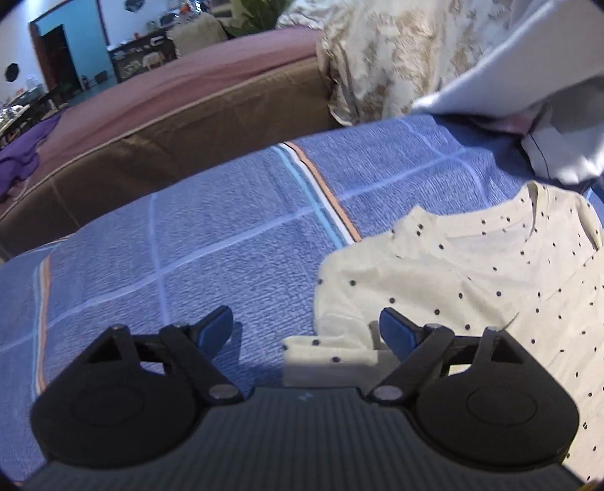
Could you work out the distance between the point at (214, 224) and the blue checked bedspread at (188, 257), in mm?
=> Around 37 mm.
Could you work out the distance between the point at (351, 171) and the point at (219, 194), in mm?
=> Around 129 mm.
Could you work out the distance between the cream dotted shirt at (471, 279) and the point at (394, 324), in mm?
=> Around 109 mm.
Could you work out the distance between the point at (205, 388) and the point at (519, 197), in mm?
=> Around 324 mm.
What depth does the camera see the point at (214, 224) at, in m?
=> Looks like 0.235 m.
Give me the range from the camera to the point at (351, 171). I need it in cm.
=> The depth is 26.6 cm.
